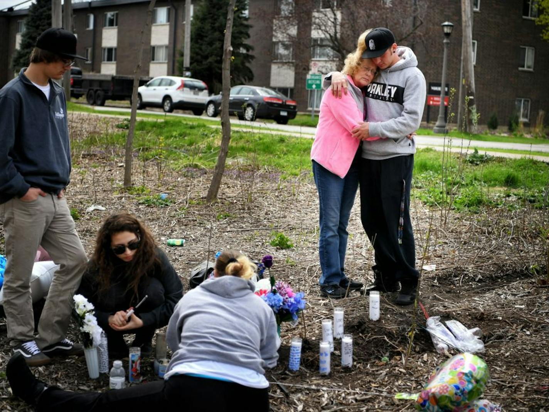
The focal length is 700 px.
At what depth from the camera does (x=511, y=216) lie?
743cm

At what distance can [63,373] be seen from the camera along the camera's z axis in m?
3.95

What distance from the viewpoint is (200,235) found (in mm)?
7156

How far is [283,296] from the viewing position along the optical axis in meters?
4.02

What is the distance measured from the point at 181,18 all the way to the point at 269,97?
21765mm

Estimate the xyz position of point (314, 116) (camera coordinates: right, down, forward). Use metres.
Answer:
(1.90, -4.23, 32.88)

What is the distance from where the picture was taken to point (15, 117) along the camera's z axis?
12.5 feet

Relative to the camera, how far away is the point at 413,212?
8180 mm

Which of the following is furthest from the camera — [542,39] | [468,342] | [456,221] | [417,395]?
[542,39]

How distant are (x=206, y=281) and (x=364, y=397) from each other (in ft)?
3.59

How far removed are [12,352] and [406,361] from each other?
2323 millimetres

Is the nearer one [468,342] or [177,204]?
[468,342]

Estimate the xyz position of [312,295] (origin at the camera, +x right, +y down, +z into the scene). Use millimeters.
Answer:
(290, 680, 5277)

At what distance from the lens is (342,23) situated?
32656 millimetres

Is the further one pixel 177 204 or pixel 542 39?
pixel 542 39

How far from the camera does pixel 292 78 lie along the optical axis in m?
38.8

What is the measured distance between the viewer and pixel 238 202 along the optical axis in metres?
8.43

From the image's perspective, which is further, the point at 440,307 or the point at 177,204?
the point at 177,204

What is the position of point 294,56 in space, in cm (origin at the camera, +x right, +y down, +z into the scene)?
(109, -806, 3769)

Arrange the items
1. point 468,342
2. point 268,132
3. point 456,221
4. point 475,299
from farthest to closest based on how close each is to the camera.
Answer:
point 268,132
point 456,221
point 475,299
point 468,342

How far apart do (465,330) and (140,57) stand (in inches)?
245

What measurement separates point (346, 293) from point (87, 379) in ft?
6.64

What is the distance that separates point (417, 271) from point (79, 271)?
95.0 inches
